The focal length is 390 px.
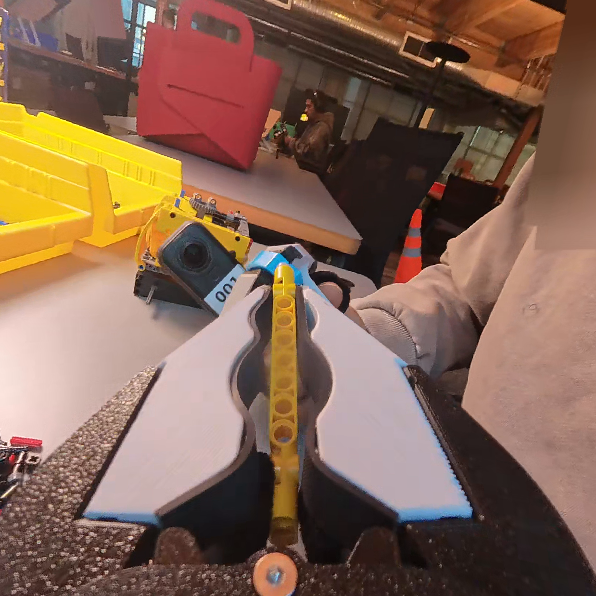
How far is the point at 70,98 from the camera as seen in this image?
3.029ft

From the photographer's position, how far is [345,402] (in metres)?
0.084

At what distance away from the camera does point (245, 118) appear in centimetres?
102.1

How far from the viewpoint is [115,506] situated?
0.200 ft

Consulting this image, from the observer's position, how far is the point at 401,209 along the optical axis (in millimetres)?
1182

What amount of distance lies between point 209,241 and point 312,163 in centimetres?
340.5

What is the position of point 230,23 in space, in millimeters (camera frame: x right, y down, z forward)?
(-160, -627, 952)

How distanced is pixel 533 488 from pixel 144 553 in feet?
0.216

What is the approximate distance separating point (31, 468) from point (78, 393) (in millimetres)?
71

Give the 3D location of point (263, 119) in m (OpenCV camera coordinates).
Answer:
(-0.093, -0.452, 1.039)

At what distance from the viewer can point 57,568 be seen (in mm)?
52

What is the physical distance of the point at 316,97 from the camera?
170.88 inches

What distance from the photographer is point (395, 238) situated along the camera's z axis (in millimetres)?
1134

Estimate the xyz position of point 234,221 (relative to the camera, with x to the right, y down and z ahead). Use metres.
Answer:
(-0.073, -0.084, 0.449)

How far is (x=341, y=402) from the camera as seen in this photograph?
84 millimetres

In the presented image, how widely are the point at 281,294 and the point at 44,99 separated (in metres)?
0.888
